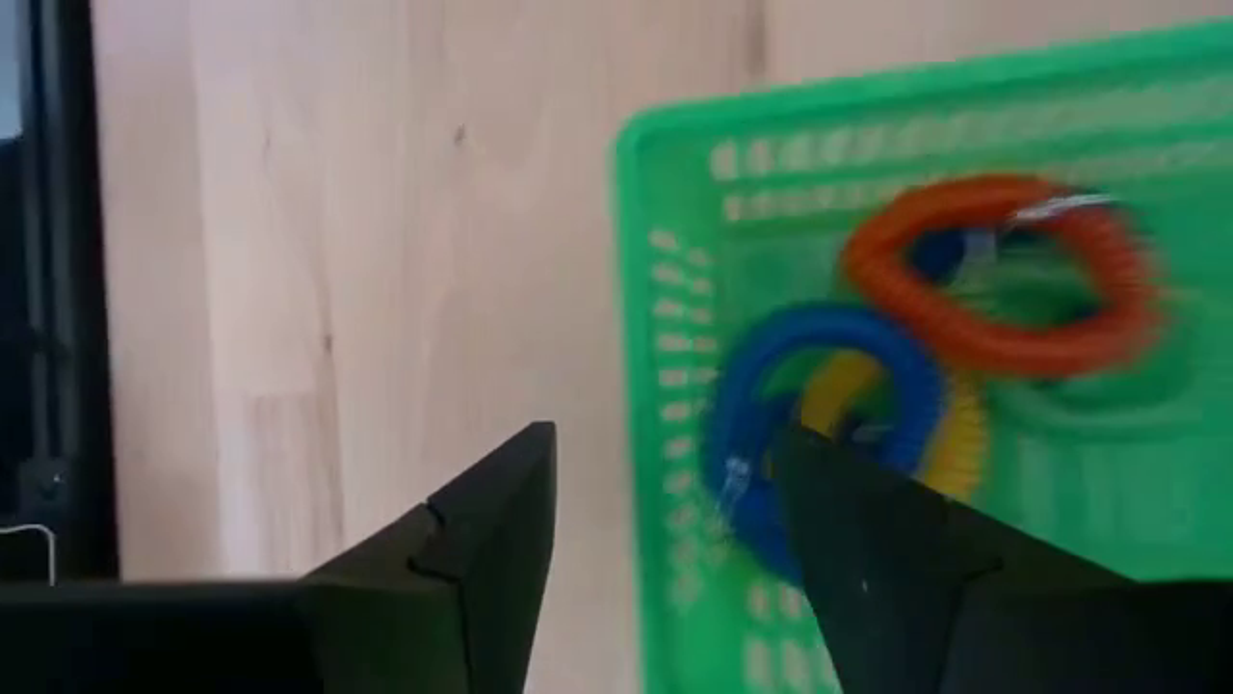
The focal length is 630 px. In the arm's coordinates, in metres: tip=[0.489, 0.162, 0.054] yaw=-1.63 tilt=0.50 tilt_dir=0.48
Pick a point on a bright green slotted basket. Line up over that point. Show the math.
Bright green slotted basket: pixel (756, 172)
Going straight down, the gripper lands at: (702, 434)
Error right in the picture: about 0.013 m
Error up in the picture: about 0.063 m
Picture right, in the arm's axes = (cos(yaw), sin(yaw)) = (cos(-1.63), sin(-1.63)) = (-0.059, -0.998)
Picture up, in the arm's axes = (-sin(yaw), cos(yaw)) = (0.998, -0.059)
Move = error right * picture right + error up * picture up = 0.013 * (-0.059, -0.998) + 0.063 * (0.998, -0.059) = (0.062, -0.017) m
Goal = tip + move = (0.489, 0.162) + (0.062, -0.017) = (0.551, 0.145) m
Distance to move = sqrt(0.062^2 + (-0.017)^2) = 0.064 m
Lined up already (within 0.02 m)? 0.064 >= 0.02, so no
